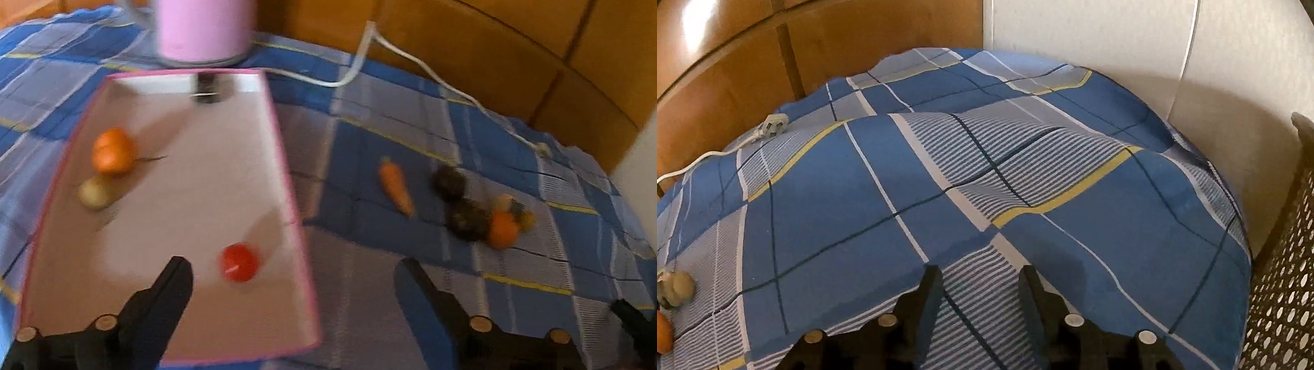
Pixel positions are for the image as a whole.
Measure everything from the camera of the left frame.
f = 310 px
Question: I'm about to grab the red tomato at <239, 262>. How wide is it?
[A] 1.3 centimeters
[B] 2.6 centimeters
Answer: B

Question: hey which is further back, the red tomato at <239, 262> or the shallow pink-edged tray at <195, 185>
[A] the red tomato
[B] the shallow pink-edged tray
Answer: B

